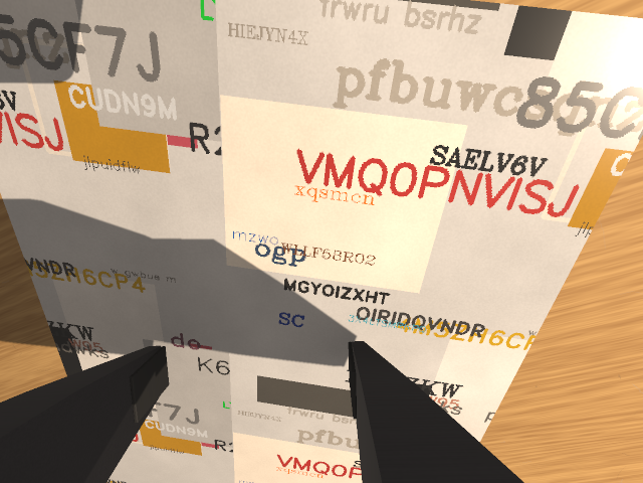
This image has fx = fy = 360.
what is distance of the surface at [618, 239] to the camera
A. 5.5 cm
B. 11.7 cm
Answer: B.
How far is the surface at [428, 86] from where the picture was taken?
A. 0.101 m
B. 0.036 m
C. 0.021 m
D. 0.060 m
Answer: A.
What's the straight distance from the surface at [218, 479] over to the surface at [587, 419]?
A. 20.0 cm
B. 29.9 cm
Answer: A.
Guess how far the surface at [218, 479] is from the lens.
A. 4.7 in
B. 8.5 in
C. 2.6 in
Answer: B.
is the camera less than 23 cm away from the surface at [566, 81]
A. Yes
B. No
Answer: A.
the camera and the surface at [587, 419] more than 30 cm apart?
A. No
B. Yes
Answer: A.
